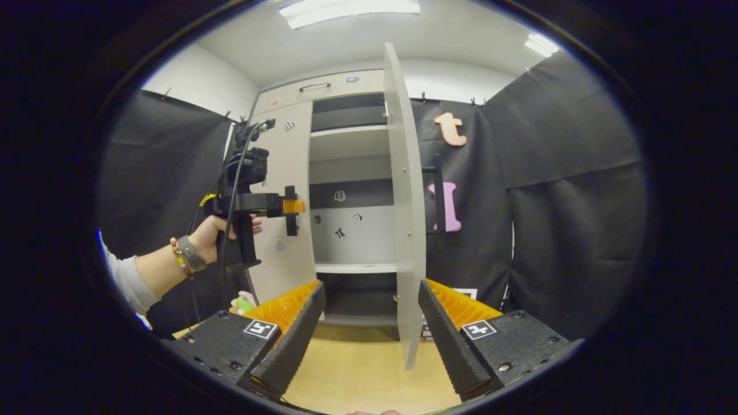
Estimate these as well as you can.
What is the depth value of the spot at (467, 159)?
About 92.5cm.
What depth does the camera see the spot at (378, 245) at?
About 76.2cm.
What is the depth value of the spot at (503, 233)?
About 88.3cm.
